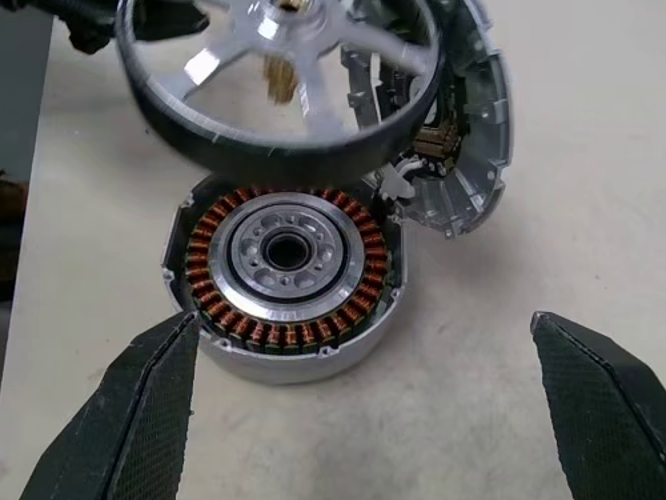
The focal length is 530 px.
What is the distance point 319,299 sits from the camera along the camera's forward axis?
180 millimetres

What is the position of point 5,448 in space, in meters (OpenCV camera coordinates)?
(-0.107, 0.065, 0.166)

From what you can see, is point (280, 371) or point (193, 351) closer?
point (193, 351)

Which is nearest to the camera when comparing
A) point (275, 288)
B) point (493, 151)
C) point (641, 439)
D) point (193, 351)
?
point (641, 439)

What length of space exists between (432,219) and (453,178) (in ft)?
0.052

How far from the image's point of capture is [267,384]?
0.186 m

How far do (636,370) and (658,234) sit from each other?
176 mm

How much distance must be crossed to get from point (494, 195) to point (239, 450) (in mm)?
114

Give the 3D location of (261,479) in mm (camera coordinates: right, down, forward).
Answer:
(-23, 74, 167)

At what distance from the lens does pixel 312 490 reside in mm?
167

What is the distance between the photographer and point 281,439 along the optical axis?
6.90 inches

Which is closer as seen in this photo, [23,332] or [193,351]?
[193,351]

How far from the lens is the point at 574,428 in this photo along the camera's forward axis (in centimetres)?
9.0

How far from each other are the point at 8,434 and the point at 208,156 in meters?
0.125

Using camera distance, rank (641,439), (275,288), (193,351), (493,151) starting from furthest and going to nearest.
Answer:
(275,288) → (493,151) → (193,351) → (641,439)

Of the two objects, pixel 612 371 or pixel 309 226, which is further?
pixel 309 226

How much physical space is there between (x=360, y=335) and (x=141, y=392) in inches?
3.89

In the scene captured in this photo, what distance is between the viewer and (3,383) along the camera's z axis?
176 mm

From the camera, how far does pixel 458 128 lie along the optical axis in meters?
0.155

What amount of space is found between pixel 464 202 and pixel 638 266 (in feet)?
0.353

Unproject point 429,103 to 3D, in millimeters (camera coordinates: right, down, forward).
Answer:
(24, -36, 132)

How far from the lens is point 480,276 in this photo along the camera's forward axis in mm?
214

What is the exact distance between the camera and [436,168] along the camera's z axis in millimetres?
171
